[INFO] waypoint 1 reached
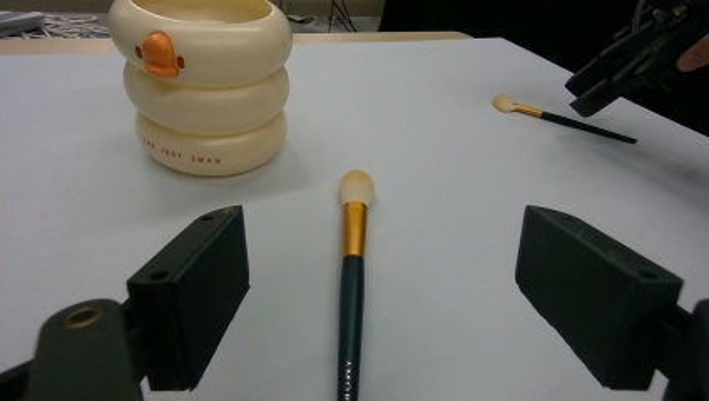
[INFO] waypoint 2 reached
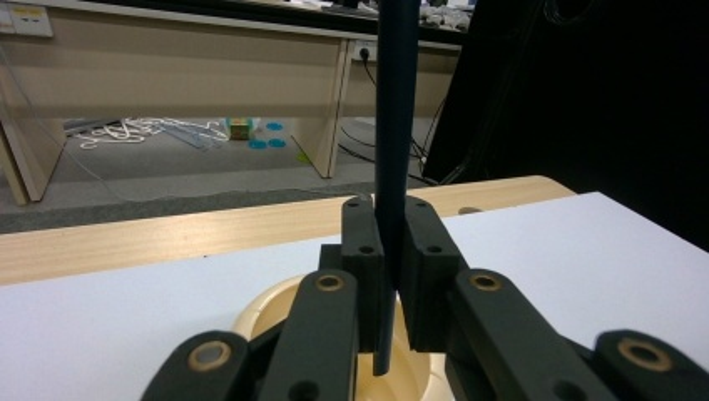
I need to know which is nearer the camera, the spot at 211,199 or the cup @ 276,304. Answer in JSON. {"result": "cup @ 276,304"}
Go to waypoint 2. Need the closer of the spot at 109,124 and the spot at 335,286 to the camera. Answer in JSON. {"result": "spot at 335,286"}
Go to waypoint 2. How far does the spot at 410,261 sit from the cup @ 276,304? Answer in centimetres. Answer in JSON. {"result_cm": 10.9}
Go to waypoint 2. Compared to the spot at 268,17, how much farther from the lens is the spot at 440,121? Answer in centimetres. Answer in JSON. {"result_cm": 39.1}
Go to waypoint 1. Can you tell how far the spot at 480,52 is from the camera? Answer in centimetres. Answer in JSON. {"result_cm": 57.4}
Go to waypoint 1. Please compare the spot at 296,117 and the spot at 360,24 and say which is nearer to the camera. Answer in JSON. {"result": "spot at 296,117"}
